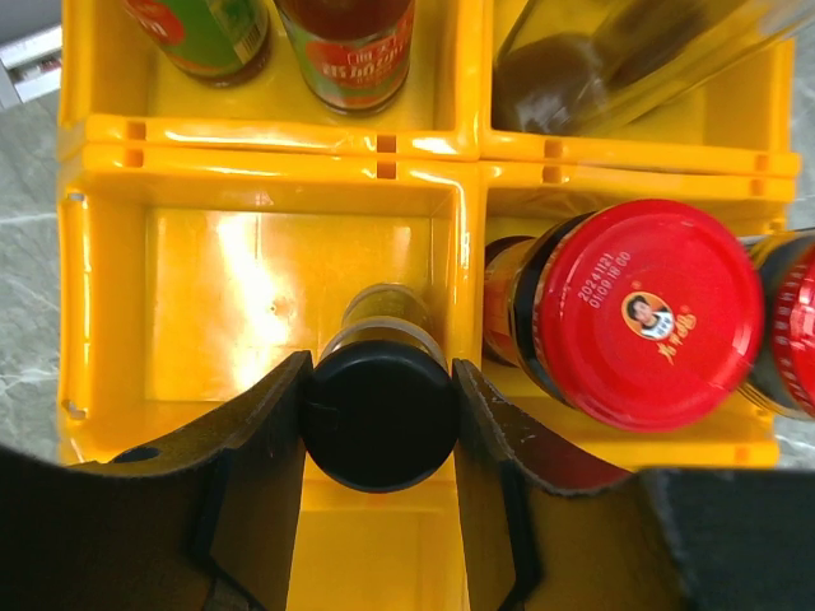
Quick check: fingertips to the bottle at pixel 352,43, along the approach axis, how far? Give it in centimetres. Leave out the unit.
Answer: 10.1
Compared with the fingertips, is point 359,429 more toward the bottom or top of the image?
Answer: bottom
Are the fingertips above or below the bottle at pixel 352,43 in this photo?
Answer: below
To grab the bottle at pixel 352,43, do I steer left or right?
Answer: left
